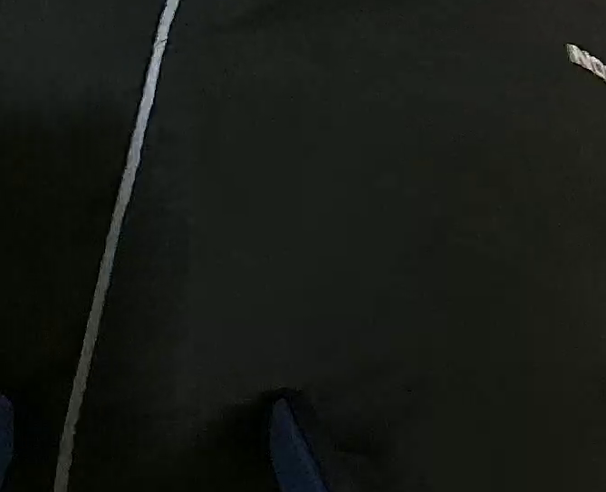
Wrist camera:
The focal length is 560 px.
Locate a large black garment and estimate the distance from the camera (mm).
(340, 181), 140 mm
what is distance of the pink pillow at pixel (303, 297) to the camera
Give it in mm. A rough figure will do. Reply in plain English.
No pink pillow in view, so I can't say.
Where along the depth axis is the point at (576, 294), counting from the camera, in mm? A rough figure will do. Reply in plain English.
Roughly 164 mm.
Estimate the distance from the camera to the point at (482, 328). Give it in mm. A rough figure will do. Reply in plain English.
Close to 147 mm.
